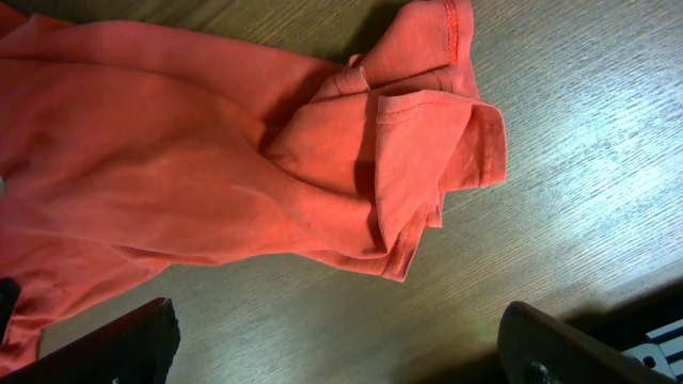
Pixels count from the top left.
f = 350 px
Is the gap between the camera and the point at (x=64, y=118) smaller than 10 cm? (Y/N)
N
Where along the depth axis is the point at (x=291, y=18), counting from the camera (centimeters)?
Approx. 20.1 cm
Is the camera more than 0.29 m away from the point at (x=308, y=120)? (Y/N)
N
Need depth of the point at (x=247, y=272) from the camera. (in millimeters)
Approx. 260 mm
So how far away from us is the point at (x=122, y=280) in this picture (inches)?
Approx. 10.5 in
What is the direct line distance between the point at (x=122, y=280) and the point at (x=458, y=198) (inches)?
Approx. 10.2 in
